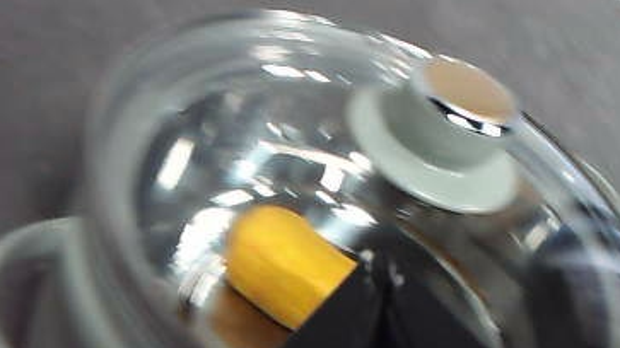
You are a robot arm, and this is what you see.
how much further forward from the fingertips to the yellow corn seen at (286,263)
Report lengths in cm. Estimated 18.4 cm.
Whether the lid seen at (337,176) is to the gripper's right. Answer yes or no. No.
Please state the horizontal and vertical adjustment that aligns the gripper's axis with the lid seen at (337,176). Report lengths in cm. It's 2.2 cm left and 8.9 cm down.
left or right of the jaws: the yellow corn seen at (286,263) The answer is left.
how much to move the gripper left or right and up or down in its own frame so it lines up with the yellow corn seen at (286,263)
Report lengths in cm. Shift 4.2 cm left and 10.6 cm down.
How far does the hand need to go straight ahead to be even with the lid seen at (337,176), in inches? Estimated 9.4 in.
